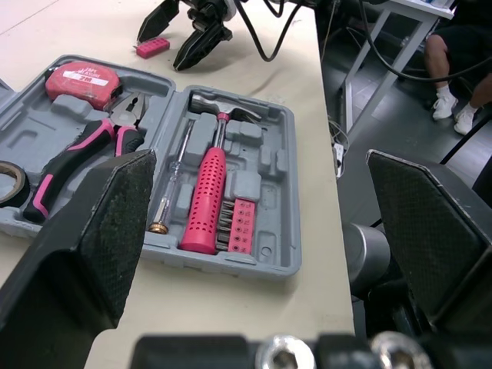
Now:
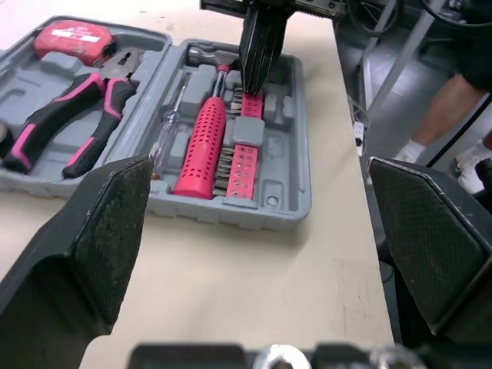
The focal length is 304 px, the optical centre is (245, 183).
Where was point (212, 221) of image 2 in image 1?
[214, 272]
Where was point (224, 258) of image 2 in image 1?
[225, 308]
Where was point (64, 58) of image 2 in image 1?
[75, 102]
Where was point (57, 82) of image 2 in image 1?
[68, 125]
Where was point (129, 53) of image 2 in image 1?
[136, 98]
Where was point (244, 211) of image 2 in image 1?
[243, 267]
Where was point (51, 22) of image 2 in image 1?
[61, 61]
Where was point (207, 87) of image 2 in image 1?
[209, 137]
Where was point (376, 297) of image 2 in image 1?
hidden
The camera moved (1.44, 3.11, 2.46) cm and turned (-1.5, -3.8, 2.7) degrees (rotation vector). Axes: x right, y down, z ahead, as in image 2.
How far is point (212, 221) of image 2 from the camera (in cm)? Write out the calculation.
Match in image 1: (214, 272)
Lens distortion: small
Without the rotation = (214, 272) rotated by (1.5, 3.8, -2.7) degrees = (238, 264)
Shift in y = 264 - 221 = 43 px
Pixels from centre = 264 - 183 = 81 px
Depth = (focal length * move down - pixels from centre * move ahead) / shift = (304 * 3.11 - 81 * 2.46) / 43 = (945.44 - 199.26) / 43 = 746.18 / 43 = 17.4 cm
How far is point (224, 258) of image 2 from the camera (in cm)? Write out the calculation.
Match in image 1: (225, 308)
Lens distortion: small
Without the rotation = (225, 308) rotated by (1.5, 3.8, -2.7) degrees = (251, 299)
Shift in y = 299 - 258 = 41 px
Pixels from centre = 299 - 183 = 116 px
Depth = (focal length * move down - pixels from centre * move ahead) / shift = (304 * 3.11 - 116 * 2.46) / 41 = (945.44 - 285.36) / 41 = 660.08 / 41 = 16.1 cm
